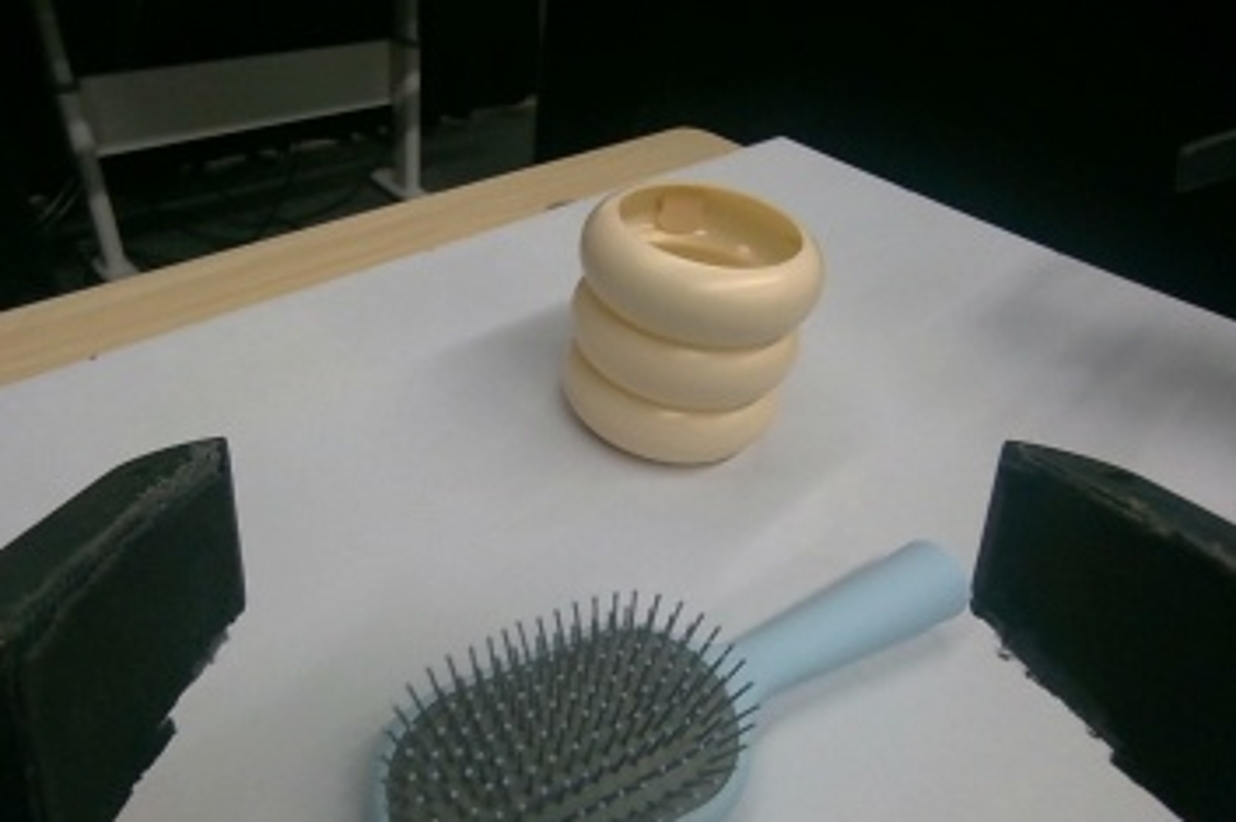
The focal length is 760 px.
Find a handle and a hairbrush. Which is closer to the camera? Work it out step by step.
Handle: pixel (901, 592), depth ~ 27.5 cm
Hairbrush: pixel (582, 739), depth ~ 21.6 cm
Compare the depths: 21.6 < 27.5
Closer to the camera: hairbrush
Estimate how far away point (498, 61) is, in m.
2.324
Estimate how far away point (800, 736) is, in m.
0.256
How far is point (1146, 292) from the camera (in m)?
0.537
